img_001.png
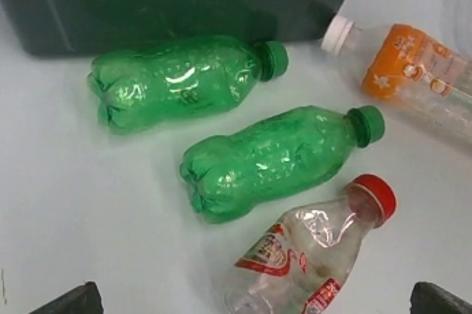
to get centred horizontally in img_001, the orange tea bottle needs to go left.
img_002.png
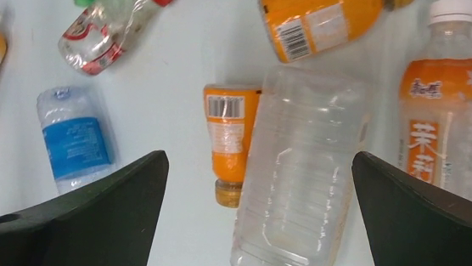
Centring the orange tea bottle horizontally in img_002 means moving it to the left.
